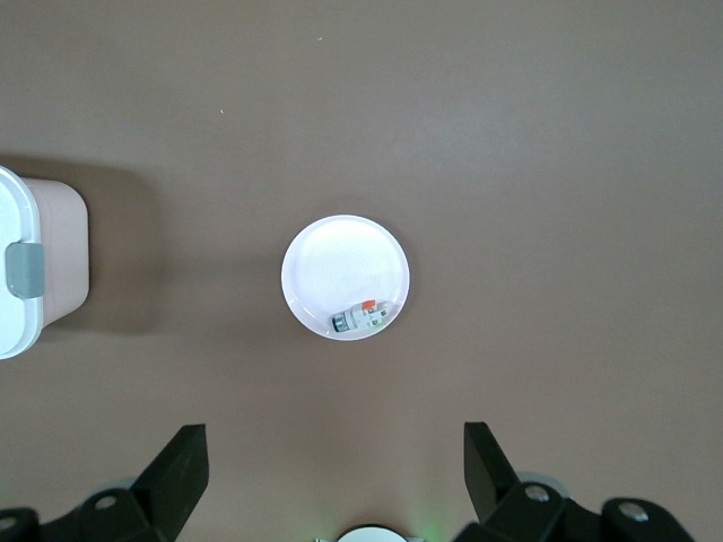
Q1. Would you say the pink plate is wider than 10 in?
A1. no

Q2. From where the camera stands, is the white box or the pink plate closer?
A2. the white box

Q3. how far away is the white box at (33, 265) from the pink plate at (340, 259)
A3. ~14.8 in

